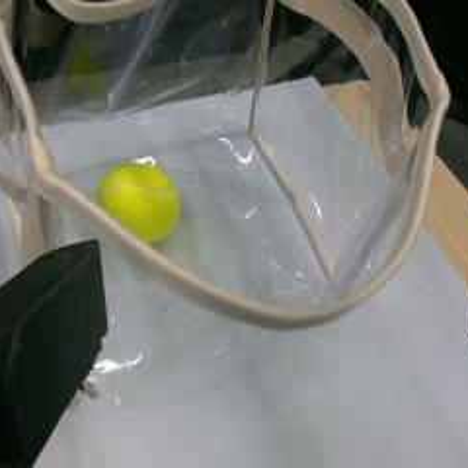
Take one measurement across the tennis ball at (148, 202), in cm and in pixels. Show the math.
Physical size ≈ 6.2 cm
Endpoints: (110, 172), (174, 223)
Apparent size = √((174 − 110)² + (223 − 172)²) = 82 px
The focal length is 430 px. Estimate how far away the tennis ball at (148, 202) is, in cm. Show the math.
Depth = focal length × physical size ÷ apparent size = 430 × 6.2 ÷ 82 = 32.5 cm
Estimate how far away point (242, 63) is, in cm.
40.1
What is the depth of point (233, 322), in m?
0.335
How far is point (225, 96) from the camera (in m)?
0.466
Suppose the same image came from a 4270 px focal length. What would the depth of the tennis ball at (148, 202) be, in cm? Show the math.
Depth = focal length × physical size ÷ apparent size = 4270 × 6.2 ÷ 82 = 322.9 cm
